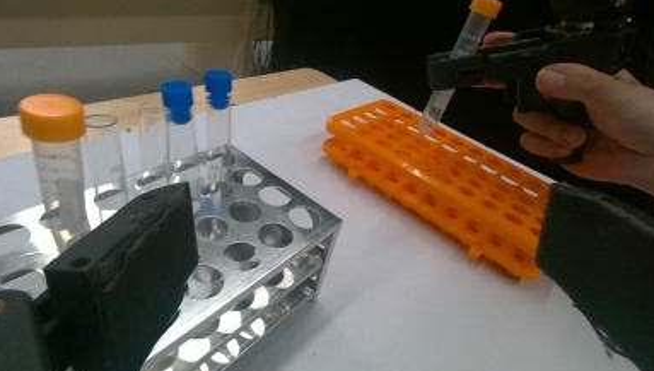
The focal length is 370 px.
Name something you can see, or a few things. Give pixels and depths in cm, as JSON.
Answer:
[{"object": "tube", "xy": [470, 35], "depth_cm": 28.3}, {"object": "orange rack", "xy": [453, 183], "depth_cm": 33.7}]

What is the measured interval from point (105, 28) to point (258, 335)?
1.530 meters

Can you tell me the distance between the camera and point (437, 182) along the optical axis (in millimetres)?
333

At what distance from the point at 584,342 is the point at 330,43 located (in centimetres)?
137.4

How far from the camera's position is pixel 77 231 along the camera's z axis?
0.546ft

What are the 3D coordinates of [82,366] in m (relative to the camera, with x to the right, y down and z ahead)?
(-0.041, 0.030, 0.061)

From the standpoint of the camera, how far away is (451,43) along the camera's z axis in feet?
3.701

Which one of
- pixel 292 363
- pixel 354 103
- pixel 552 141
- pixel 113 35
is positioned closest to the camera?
pixel 292 363

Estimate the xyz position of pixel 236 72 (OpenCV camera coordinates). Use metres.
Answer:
(-0.454, -0.564, 1.864)

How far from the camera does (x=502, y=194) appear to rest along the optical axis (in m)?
0.343

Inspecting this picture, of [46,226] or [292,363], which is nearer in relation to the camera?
[46,226]

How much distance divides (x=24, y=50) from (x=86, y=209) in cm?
230.7

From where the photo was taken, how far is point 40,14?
119.9 cm

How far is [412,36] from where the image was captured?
3.977 feet

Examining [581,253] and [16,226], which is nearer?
[581,253]

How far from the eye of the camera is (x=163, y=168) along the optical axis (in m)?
0.209

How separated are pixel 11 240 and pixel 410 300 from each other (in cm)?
25.0

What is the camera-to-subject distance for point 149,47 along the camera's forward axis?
2.246 meters
